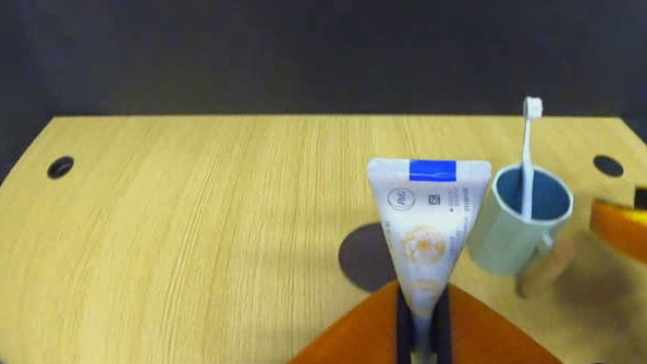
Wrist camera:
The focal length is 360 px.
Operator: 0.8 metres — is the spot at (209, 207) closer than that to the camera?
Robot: yes
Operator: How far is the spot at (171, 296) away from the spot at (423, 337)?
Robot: 288 millimetres
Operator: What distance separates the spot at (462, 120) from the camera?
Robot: 514 millimetres
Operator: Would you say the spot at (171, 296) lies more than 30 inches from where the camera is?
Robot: no
